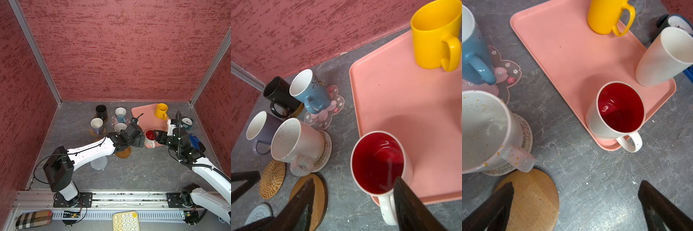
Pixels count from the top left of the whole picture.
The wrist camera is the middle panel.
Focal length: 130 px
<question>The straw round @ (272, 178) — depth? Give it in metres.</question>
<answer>0.400 m or so.</answer>
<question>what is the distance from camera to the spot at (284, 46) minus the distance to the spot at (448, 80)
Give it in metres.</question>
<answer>Roughly 0.298 m.</answer>
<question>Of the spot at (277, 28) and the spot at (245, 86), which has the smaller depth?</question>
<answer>Closer: the spot at (277, 28)</answer>
